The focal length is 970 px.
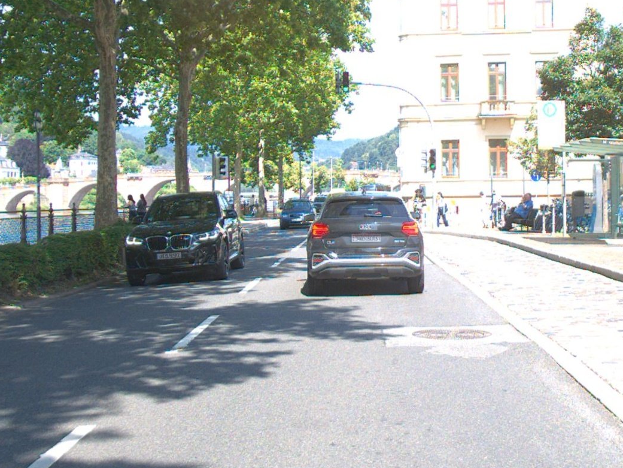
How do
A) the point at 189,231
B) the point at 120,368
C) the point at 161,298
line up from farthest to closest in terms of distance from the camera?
1. the point at 189,231
2. the point at 161,298
3. the point at 120,368

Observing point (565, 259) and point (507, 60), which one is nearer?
point (565, 259)

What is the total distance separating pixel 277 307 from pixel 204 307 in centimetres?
114

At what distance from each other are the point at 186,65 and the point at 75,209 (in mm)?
6954

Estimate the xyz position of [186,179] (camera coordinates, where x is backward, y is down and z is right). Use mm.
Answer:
(-37342, -1990, -4772)

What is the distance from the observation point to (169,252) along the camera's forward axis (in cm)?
1846

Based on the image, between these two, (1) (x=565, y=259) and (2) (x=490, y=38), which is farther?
(2) (x=490, y=38)

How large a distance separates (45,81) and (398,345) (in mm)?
23909

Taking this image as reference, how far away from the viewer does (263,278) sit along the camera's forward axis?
1837cm

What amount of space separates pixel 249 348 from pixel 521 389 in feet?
10.8

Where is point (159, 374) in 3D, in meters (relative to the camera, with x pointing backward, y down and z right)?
(-8.46, 1.15, -1.30)

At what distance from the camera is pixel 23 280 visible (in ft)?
55.3

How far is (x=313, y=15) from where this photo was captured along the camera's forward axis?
109 ft

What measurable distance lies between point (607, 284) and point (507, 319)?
3.89 meters

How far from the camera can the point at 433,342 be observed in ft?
31.5

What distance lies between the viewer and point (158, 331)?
11521 mm

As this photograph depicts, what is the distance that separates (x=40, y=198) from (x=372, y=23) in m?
16.1

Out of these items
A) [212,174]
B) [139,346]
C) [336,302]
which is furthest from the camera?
[212,174]

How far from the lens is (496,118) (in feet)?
177

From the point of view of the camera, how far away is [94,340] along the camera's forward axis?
437 inches

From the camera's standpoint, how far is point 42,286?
700 inches

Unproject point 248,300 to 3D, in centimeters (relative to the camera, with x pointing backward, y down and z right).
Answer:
(-1421, 92, -91)

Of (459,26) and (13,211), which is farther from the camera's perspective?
(459,26)
